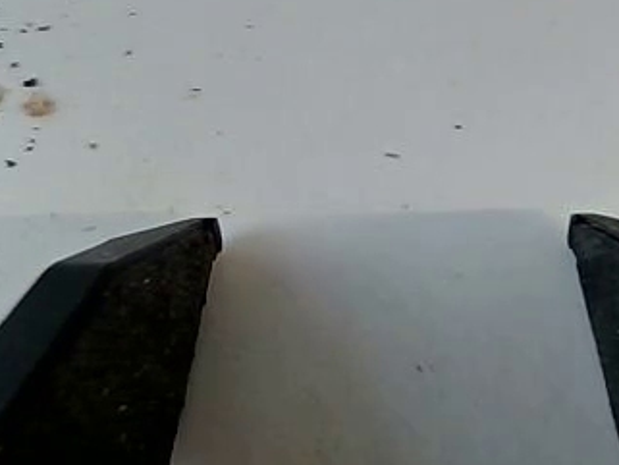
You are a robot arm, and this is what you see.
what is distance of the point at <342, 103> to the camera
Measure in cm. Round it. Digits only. 12
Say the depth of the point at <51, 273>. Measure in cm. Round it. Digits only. 7
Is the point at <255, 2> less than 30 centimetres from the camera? yes
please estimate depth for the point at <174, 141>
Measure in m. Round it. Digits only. 0.12
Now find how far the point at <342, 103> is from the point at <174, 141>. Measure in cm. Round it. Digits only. 4
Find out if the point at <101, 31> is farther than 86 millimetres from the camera yes
